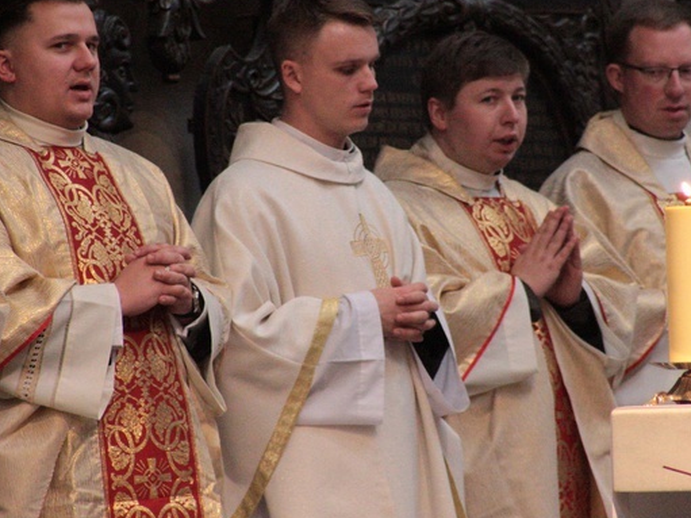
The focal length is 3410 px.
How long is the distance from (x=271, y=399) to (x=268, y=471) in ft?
0.69

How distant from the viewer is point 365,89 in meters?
10.6

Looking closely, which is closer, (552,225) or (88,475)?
(88,475)

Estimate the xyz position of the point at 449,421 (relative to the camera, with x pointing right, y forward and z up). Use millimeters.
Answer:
(338, 11065, -527)

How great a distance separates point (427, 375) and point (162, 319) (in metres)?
1.26

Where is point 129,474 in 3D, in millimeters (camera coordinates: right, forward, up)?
(-572, 9024, -569)

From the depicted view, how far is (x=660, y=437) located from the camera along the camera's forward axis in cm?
502

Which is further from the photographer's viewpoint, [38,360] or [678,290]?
[38,360]

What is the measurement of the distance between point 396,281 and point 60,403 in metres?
1.55

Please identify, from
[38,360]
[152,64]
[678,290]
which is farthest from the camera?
[152,64]

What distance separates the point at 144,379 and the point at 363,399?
898 millimetres

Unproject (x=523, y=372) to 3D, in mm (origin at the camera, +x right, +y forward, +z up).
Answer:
(572, 10929, -364)

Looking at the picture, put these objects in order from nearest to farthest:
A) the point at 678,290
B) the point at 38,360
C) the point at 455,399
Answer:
the point at 678,290 → the point at 38,360 → the point at 455,399

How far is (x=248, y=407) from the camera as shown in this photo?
32.5ft

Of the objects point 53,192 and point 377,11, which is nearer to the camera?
point 53,192

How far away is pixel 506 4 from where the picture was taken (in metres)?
14.1

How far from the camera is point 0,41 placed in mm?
9674

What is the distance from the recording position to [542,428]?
11094 mm

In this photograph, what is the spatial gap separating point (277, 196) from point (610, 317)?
170 centimetres

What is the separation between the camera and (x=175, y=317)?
30.8 ft

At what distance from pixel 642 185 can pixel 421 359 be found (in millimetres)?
2413

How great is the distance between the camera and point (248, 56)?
1249 centimetres

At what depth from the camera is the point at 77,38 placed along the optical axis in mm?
9641
